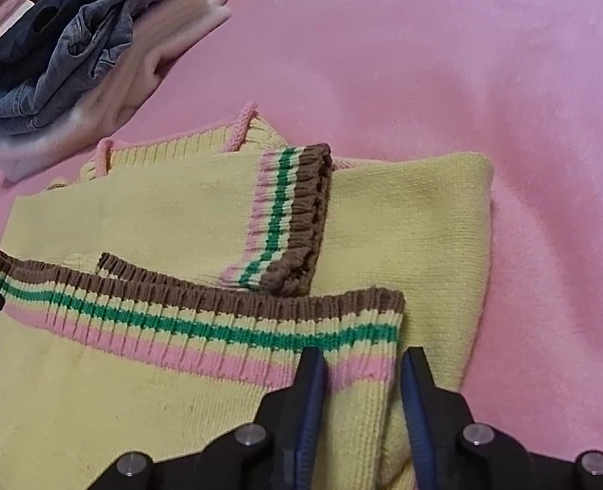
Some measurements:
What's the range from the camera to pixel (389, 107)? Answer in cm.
~21 centimetres
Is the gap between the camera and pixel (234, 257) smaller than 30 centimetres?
yes
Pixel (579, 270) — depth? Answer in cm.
~12 centimetres
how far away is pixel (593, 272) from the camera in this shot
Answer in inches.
~5 inches
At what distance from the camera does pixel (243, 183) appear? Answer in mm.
~184 millimetres
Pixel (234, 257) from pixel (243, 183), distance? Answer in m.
~0.04 metres
